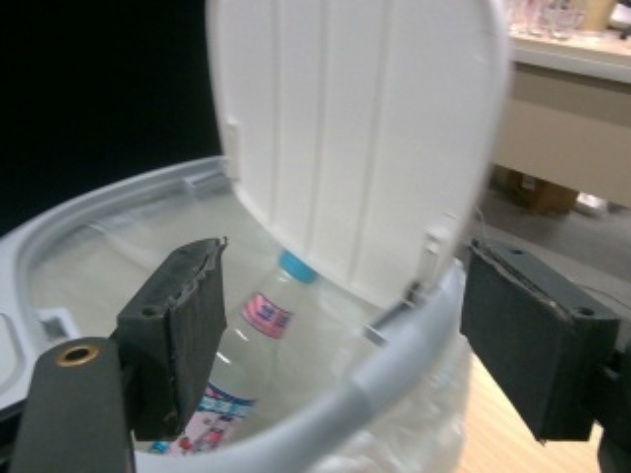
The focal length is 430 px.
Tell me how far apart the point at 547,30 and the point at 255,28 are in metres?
1.447

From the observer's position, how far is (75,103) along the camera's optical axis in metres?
0.916

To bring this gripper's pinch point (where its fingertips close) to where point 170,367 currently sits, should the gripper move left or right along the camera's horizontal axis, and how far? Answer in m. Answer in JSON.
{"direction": "left", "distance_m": 0.031}

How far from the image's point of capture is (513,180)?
1896mm

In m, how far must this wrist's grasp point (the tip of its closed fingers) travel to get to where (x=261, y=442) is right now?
0.055

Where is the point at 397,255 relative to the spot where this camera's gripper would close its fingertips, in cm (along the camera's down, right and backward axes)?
(-0.1, 2.9, -7.2)

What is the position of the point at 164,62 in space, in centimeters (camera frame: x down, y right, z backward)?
(-42.1, -36.4, -102.0)

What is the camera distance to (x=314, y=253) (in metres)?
0.231

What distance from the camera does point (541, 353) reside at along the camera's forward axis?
0.242 feet

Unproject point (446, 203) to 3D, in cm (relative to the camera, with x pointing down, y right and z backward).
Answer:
(-1.2, 4.8, -15.7)

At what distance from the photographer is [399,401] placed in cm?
14.4

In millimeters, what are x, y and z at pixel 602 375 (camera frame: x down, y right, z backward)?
(22, 45, -68)

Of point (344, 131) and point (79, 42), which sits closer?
point (344, 131)

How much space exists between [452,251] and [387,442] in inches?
2.79

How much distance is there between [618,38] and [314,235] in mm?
1484

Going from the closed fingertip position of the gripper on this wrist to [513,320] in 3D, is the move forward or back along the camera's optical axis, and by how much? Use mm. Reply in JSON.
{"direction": "back", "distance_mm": 30}

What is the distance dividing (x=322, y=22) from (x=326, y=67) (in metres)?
0.017

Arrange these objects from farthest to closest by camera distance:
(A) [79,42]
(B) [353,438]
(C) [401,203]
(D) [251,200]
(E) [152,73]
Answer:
(E) [152,73] > (A) [79,42] > (D) [251,200] > (C) [401,203] > (B) [353,438]

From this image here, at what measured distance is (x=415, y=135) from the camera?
0.158 meters

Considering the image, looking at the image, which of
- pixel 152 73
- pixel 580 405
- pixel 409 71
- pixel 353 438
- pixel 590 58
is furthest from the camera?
pixel 590 58

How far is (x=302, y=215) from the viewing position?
8.97 inches

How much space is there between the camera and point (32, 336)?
0.147 metres

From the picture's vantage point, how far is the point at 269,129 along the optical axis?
0.744 feet

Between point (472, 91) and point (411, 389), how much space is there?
0.100 meters

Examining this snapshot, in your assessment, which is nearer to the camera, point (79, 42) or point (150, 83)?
point (79, 42)

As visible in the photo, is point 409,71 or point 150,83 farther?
point 150,83

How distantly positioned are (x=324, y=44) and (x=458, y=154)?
0.246ft
